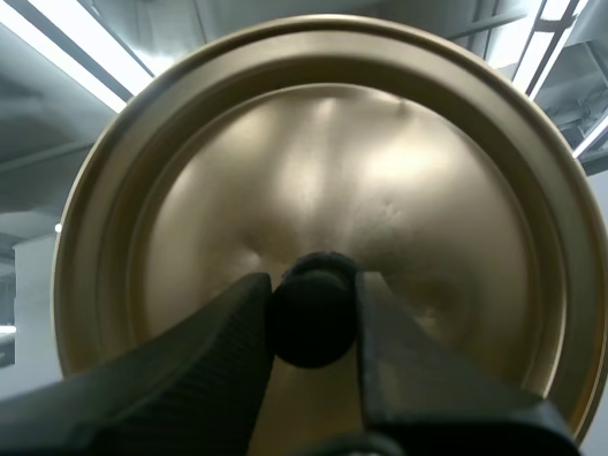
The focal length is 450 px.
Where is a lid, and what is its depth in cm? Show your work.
Pixel: (358, 138)
Edge pixels: (79, 178), (606, 244)
Size in the image = √((606 - 79)² + (244 - 178)²) = 531 px
Physical size ≈ 16.8 cm
Distance from the camera = focal length · physical size / size in the image = 450 · 16.8 / 531 = 14.2 cm
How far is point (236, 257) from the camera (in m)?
0.150
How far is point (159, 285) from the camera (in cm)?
15.0
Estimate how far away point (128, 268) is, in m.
0.150
